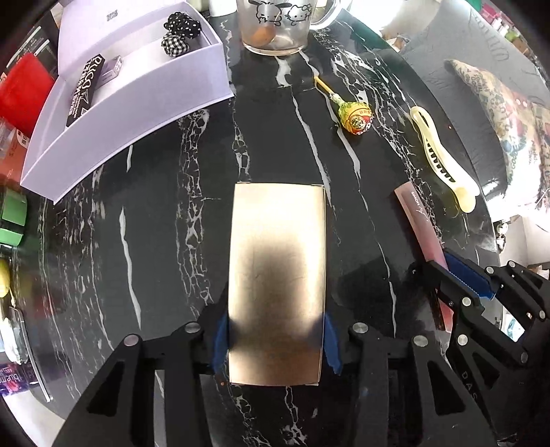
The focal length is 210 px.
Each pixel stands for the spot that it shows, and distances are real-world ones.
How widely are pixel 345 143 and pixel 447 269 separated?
0.424 ft

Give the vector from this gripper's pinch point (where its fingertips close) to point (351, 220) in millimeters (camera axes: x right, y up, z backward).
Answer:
(54, 43, -8)

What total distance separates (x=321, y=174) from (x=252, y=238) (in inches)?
3.14

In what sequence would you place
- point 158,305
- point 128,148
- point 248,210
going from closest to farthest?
point 248,210
point 158,305
point 128,148

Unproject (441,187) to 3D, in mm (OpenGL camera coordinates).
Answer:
(156, 43, -149)

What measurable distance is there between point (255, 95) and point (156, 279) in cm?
16.9

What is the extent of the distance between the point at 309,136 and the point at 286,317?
0.130 metres

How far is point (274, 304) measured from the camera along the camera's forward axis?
0.296 ft

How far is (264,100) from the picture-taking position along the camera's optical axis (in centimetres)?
15.6

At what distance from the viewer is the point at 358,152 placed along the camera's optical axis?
0.490ft

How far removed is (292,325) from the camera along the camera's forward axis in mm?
89

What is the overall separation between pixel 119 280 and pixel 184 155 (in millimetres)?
108

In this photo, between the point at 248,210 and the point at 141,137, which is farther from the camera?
the point at 141,137

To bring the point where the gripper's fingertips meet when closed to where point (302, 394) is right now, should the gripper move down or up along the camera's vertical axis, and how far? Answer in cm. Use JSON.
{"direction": "down", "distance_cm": 7.8}

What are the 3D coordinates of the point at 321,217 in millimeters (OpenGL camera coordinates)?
(23, 7, -99)

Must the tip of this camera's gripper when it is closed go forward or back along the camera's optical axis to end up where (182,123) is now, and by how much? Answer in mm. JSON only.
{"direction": "forward", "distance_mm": 19}

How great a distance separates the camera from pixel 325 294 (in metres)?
0.094

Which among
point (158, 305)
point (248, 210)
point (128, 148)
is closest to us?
point (248, 210)

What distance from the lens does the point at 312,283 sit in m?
0.093

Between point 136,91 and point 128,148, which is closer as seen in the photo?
point 136,91

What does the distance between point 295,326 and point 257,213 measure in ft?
0.180

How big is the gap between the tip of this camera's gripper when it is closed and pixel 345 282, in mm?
47

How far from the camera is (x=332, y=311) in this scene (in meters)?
0.090

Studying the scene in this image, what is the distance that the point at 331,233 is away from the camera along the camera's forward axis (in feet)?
0.448

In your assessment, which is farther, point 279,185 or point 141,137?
point 141,137

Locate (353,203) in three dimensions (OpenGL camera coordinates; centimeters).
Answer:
(5.6, 2.1, -14.1)

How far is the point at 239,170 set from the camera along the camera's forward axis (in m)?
0.143
